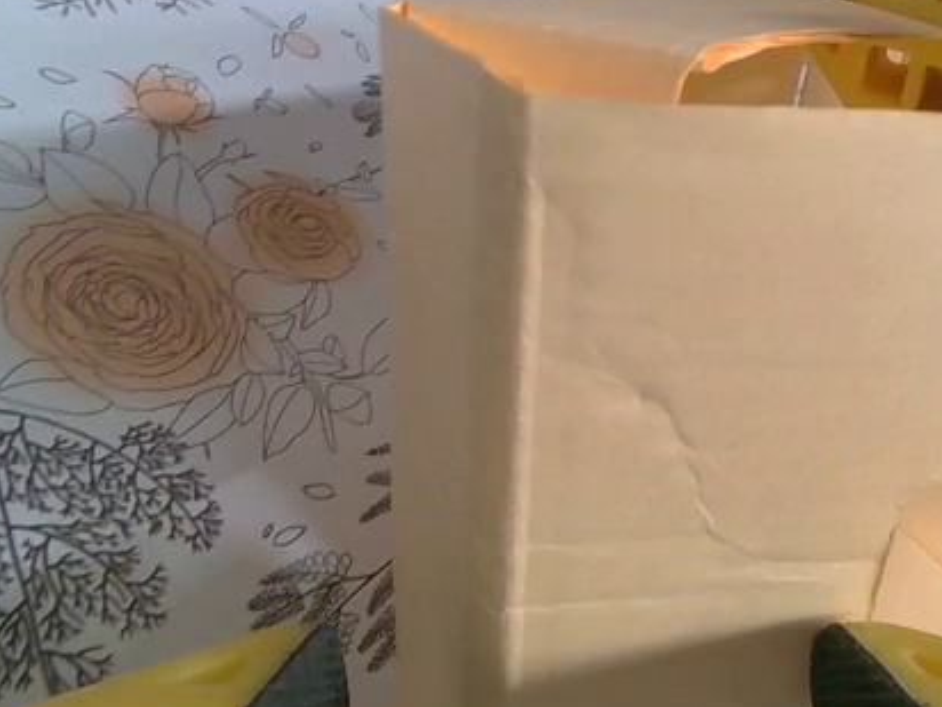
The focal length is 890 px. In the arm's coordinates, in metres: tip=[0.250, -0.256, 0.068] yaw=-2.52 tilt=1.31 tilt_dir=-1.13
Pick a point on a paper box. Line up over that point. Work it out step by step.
Paper box: at (693, 335)
Where the gripper would land: (585, 663)
Error right in the picture ≈ -0.014 m, ignoring height (the point only appears right of the landing spot because of the viewpoint)
Error up in the picture ≈ 0.009 m
Picture right, in the arm's axes = (cos(yaw), sin(yaw)) = (cos(-2.52), sin(-2.52)) = (-0.813, -0.582)
Picture up, in the arm's axes = (-sin(yaw), cos(yaw)) = (0.582, -0.813)
Move = error right · picture right + error up · picture up = -0.014 · (-0.813, -0.582) + 0.009 · (0.582, -0.813) = (0.017, 0.001) m
Target = tip + move = (0.250, -0.256) + (0.017, 0.001) = (0.267, -0.255) m
Length of the move = √(0.017² + 0.001²) = 0.017 m
Lined up before the move (within 0.02 m)? 0.017 < 0.02, so yes
